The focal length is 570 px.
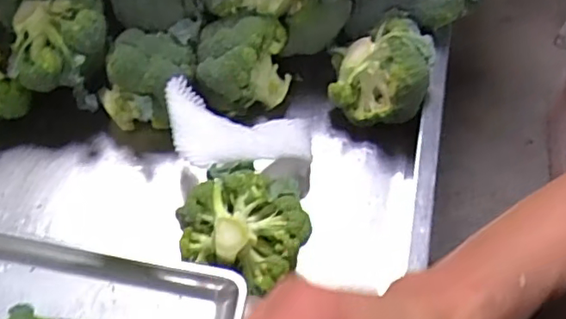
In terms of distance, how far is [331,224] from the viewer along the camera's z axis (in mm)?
884

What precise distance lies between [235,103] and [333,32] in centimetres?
15.4

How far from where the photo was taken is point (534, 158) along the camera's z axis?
170.0 centimetres

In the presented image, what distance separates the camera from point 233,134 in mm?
576

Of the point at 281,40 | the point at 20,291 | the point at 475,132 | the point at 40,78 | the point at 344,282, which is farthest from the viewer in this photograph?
the point at 475,132

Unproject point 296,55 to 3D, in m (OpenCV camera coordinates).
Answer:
(0.016, -0.127, 0.711)

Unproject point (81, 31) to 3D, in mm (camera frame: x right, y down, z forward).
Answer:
(-209, -133, 581)

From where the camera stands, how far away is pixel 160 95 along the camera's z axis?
1.991 ft

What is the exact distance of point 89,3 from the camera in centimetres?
59.2

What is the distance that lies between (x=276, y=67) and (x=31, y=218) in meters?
0.32

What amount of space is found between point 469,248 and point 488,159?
4.607ft

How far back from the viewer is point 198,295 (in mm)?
443

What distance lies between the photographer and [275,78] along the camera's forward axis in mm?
668

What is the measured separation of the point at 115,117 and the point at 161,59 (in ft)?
0.30

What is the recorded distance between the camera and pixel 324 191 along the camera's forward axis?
859 millimetres

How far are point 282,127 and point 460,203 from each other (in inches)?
42.89

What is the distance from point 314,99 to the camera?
0.73m

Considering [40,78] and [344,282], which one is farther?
[344,282]

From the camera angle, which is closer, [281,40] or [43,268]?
[43,268]

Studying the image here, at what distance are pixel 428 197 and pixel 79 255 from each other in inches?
13.71

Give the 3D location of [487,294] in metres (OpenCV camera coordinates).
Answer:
(0.101, 0.068, 0.299)

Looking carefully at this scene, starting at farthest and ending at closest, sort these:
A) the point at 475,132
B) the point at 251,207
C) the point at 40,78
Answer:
1. the point at 475,132
2. the point at 40,78
3. the point at 251,207

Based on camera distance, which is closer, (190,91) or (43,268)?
(43,268)
